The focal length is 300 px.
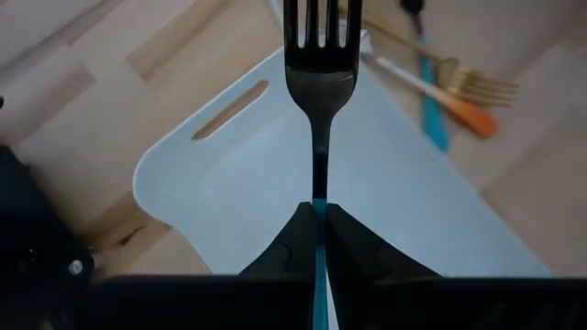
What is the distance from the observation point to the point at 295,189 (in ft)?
0.78

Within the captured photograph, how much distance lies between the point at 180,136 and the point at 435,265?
230 millimetres

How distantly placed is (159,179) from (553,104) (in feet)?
1.10

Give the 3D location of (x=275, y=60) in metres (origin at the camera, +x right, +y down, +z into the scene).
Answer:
(-0.017, -0.091, 0.251)

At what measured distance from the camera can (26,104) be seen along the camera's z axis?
24.6 centimetres

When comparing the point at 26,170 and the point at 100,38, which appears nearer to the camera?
the point at 26,170

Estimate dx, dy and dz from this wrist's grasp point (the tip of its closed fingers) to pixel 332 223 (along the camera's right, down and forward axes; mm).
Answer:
(1, -3, -23)

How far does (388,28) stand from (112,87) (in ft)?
0.79

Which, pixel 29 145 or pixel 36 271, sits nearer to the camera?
pixel 36 271

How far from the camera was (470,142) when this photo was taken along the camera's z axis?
0.24 metres

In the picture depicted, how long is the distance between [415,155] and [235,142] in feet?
0.49

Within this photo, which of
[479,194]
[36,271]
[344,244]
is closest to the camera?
[344,244]

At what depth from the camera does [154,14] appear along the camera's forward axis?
25.7 cm

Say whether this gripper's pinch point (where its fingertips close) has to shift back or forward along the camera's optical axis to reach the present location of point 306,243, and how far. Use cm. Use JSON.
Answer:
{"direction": "back", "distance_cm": 3.7}

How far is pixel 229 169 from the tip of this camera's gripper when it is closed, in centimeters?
14.7

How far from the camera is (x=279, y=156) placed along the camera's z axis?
24.2cm

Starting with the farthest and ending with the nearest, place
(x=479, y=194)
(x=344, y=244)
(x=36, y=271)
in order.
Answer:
1. (x=479, y=194)
2. (x=36, y=271)
3. (x=344, y=244)

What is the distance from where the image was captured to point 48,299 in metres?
0.20

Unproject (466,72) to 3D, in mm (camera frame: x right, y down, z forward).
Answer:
(145, -81, 250)

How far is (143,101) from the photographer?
0.813 feet

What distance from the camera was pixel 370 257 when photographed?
66 millimetres

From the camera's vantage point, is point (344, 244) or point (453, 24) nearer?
point (344, 244)

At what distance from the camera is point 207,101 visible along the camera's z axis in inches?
9.77

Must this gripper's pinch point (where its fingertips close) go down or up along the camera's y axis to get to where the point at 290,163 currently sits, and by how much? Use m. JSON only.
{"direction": "up", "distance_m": 0.023}

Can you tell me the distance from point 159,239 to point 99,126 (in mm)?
107

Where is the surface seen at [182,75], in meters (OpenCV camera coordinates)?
(-0.095, -0.078, 0.251)

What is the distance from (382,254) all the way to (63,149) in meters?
0.28
